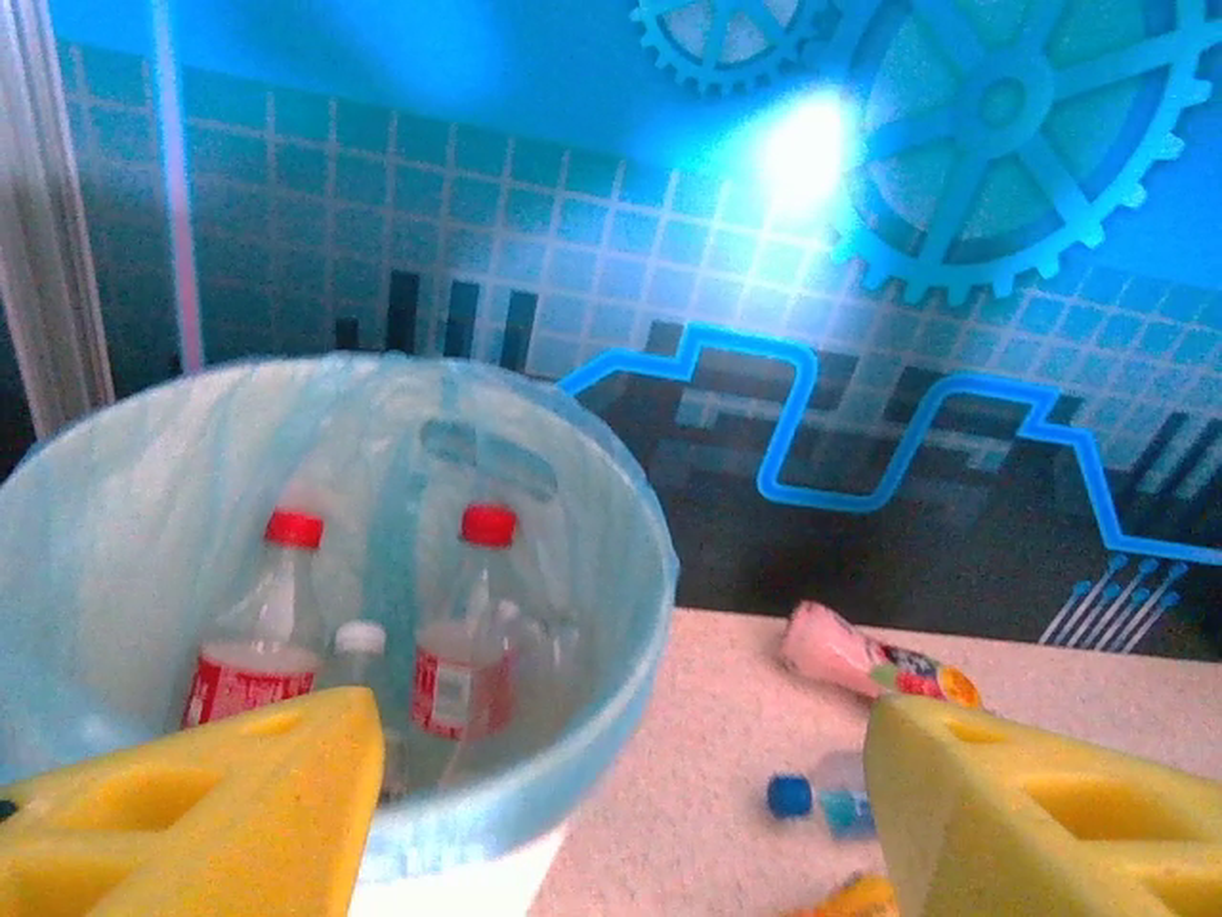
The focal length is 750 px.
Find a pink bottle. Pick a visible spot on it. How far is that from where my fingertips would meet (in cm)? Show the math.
Where the fingertips would meet: pixel (621, 730), depth ≈ 9.3 cm
Pink bottle: pixel (260, 650), depth ≈ 40.5 cm
Forward = object depth - fingertip depth = 40.5 - 9.3 = 31.2 cm
Right of the fingertips ≈ -19.4 cm
Down from the fingertips ≈ 7.2 cm
Total distance = √(forward² + right² + down²) = √(31.2² + (-19.4)² + 7.2²) = 37.4 cm
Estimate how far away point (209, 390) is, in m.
0.356
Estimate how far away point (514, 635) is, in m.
0.377
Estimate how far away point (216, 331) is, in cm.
54.1
